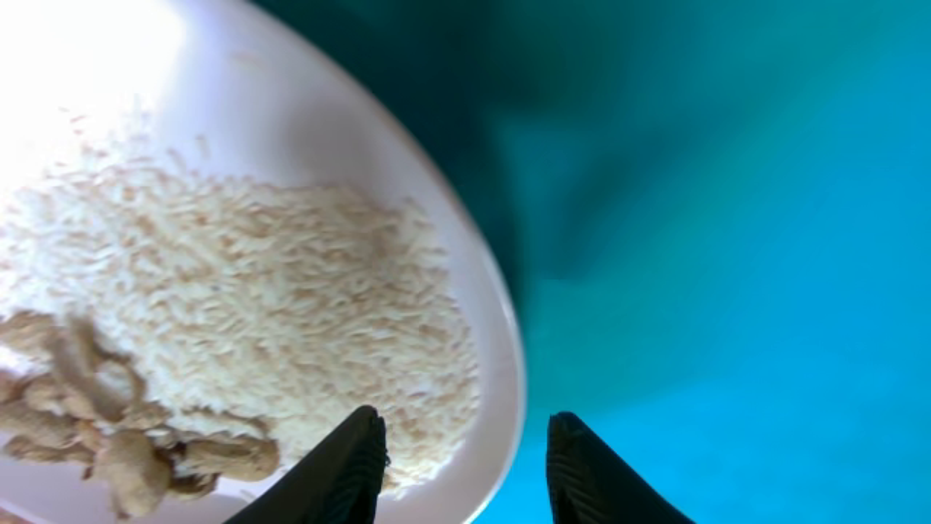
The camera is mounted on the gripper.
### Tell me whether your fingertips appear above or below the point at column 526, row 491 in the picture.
In the picture, the fingertips are above the point at column 526, row 491.

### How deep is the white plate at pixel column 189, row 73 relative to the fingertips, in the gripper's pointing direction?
Still 1.1 in.

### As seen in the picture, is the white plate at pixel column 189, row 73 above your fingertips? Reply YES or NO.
YES.

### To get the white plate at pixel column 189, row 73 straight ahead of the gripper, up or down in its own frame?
It's up.

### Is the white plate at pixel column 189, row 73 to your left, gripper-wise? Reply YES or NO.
YES

